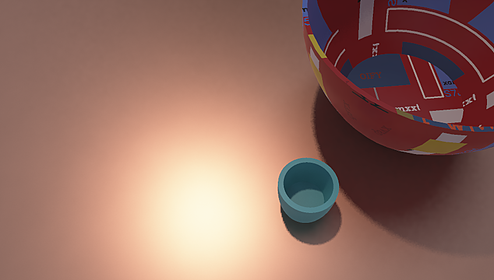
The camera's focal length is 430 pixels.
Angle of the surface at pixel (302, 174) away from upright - 9 degrees
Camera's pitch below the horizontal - 58 degrees
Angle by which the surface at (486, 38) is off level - 61 degrees
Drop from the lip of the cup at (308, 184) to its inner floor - 29 millimetres
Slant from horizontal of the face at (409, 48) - 53 degrees
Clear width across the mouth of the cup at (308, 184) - 40 millimetres
